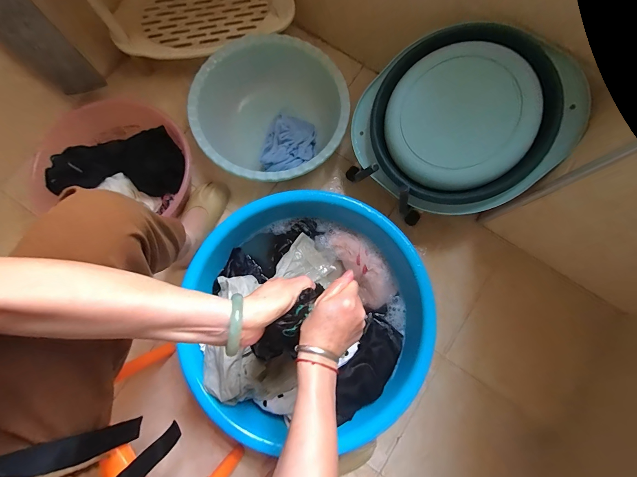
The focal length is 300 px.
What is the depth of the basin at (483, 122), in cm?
58.9
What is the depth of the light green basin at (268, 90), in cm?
78.1
